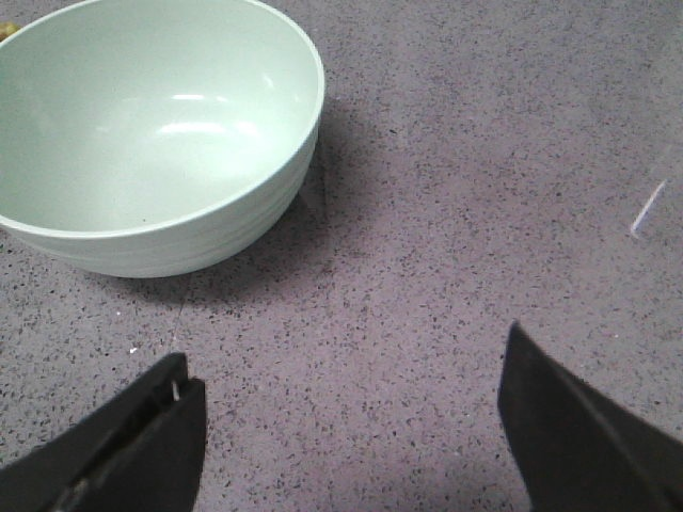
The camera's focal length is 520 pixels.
1. Please find the distance between the bowl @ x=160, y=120 and the gripper's fingertips.
My estimate: 30.9 cm.
